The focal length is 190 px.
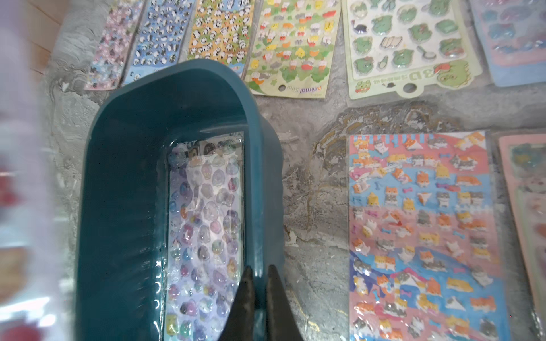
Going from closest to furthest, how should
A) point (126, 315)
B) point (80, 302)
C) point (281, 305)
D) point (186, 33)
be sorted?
1. point (281, 305)
2. point (80, 302)
3. point (126, 315)
4. point (186, 33)

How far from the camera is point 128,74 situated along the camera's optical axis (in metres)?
0.306

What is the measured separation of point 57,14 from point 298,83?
0.609 meters

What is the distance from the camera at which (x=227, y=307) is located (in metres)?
0.154

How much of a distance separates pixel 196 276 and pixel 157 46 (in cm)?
31.7

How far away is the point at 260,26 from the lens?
23.9 centimetres

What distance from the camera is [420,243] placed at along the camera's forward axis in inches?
5.94

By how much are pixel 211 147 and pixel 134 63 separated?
0.814 feet

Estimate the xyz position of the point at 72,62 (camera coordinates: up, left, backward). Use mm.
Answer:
(197, 381, -381)

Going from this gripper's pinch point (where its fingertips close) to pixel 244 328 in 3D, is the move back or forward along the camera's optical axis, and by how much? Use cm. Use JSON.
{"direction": "back", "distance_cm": 3.5}

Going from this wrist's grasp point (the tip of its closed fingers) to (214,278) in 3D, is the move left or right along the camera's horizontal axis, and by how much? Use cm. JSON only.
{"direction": "left", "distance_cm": 4.1}

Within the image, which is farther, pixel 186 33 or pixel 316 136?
pixel 186 33

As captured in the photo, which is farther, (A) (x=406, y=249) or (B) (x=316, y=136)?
(B) (x=316, y=136)

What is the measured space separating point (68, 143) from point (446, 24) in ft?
1.763

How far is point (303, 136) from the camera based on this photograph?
0.648ft

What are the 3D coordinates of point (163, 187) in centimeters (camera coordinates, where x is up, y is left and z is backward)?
(-1.8, 10.0, -19.2)

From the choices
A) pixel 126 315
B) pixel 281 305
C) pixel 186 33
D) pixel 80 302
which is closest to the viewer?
pixel 281 305

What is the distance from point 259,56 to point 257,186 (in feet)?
0.660

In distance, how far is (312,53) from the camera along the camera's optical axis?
21.0 centimetres

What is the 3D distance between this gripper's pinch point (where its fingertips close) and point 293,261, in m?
0.094

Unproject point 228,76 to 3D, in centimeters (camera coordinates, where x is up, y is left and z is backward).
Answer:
(4.6, 1.8, -10.3)

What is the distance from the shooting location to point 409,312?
145 millimetres

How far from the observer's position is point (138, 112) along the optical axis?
0.163m

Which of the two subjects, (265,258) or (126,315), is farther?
(126,315)

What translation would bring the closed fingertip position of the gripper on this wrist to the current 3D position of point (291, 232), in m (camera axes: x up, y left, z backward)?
(-0.007, -0.027, -0.089)

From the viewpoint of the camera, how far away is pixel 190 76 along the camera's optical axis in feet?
0.409

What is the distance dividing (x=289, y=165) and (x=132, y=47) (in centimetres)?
33.5
